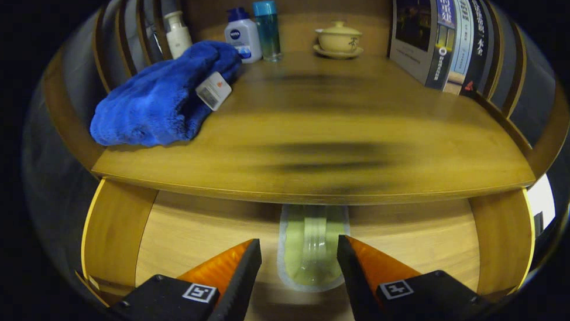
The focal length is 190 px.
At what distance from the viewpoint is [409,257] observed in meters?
0.157

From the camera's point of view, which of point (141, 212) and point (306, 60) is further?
point (306, 60)

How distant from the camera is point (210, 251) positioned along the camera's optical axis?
0.192 metres

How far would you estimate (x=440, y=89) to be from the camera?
18.7 centimetres

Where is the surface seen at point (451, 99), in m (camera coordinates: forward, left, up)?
(0.173, -0.224, 0.100)

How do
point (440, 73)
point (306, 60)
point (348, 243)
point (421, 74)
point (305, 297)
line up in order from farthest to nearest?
point (306, 60) → point (421, 74) → point (440, 73) → point (305, 297) → point (348, 243)

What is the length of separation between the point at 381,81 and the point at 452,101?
106mm

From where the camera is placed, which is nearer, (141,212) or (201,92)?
(201,92)

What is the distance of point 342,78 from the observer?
221 mm

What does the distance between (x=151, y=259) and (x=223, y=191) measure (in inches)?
8.36

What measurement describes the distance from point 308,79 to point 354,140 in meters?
0.135

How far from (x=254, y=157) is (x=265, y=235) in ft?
0.364

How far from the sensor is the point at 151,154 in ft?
0.524

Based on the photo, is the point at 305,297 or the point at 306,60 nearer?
the point at 305,297

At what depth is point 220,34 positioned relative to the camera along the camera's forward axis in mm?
310

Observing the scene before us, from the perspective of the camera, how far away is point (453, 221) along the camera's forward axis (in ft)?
0.554

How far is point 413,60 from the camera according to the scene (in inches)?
8.18

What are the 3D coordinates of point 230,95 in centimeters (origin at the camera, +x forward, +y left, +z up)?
(21.8, 6.8, 9.1)

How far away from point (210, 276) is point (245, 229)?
0.402 feet

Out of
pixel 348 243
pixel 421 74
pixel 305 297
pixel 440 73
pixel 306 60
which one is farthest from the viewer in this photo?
pixel 306 60

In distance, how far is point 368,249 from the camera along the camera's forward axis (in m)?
0.108

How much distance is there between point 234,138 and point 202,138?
0.035m

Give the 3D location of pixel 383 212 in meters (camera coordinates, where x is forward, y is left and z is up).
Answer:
(0.201, -0.118, -0.071)
